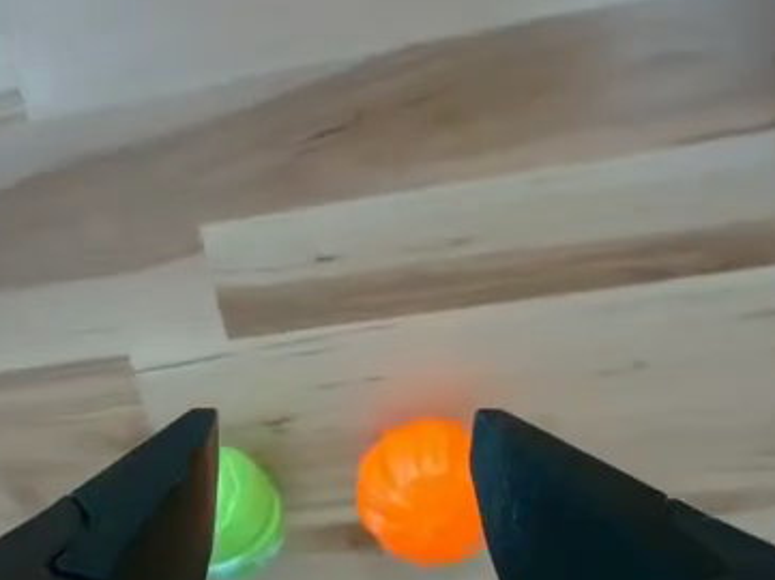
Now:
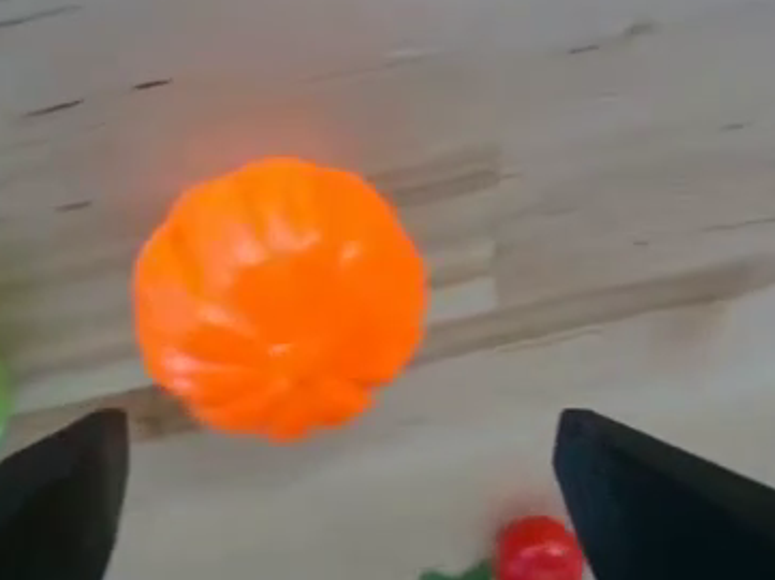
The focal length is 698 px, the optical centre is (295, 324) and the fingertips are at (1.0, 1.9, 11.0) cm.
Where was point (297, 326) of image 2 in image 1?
[434, 509]
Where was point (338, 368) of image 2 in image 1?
[452, 532]
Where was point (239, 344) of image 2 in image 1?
[405, 513]
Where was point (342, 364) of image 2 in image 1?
[454, 530]
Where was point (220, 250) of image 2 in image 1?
[400, 466]
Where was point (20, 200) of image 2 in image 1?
[305, 425]
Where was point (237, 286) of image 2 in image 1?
[406, 486]
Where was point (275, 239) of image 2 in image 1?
[426, 467]
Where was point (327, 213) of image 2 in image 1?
[453, 456]
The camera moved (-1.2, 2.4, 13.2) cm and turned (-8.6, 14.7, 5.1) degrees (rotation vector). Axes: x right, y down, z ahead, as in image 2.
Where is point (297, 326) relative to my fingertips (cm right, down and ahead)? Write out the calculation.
In image 1: (434, 509)
Lens distortion: small
With the camera's turn undone = (434, 509) rotated by (8.6, -14.7, -5.1) degrees = (262, 393)
Shift in y = 393 − 326 = 67 px
Pixels from centre = 393 − 324 = 69 px
Depth = (focal length × move down − pixels from centre × move ahead) ÷ shift = (698 × 2.4 − 69 × 13.2) ÷ 67 = (1675.2 − 910.8) ÷ 67 = 764.4 ÷ 67 = 11.4 cm
Right of the camera = (x − centre x) × depth ÷ focal length = (297 − 295) × 11.4 ÷ 698 = 0.0 cm
Down from the camera = (y − centre y) × depth ÷ focal length = (326 − 324) × 11.4 ÷ 698 = 0.0 cm
Offset = (right, down, depth) − fingertips = (0.0, 0.0, 11.4) − (1.0, 1.9, 11.0) = (-1.0, -1.9, 0.4) cm
Would the fingertips close on that exact spot? maybe
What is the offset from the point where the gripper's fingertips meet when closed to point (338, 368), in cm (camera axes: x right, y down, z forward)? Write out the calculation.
In image 1: (452, 532)
Lens distortion: small
With the camera's turn undone = (452, 532) rotated by (8.6, -14.7, -5.1) degrees = (281, 412)
Shift in x = 281 − 338 = -57 px
Pixels from centre = 281 − 295 = -14 px
Depth = (focal length × move right − pixels from centre × move ahead) ÷ shift = (698 × (-1.2) − (-14) × 13.2) ÷ (-57) = (-837.6 − (-184.8)) ÷ (-57) = -652.8 ÷ (-57) = 11.5 cm
Right of the camera = (x − centre x) × depth ÷ focal length = (338 − 295) × 11.5 ÷ 698 = 0.7 cm
Down from the camera = (y − centre y) × depth ÷ focal length = (368 − 324) × 11.5 ÷ 698 = 0.7 cm
Offset = (right, down, depth) − fingertips = (0.7, 0.7, 11.5) − (1.0, 1.9, 11.0) = (-0.3, -1.2, 0.5) cm
Would the fingertips close on that exact spot? maybe
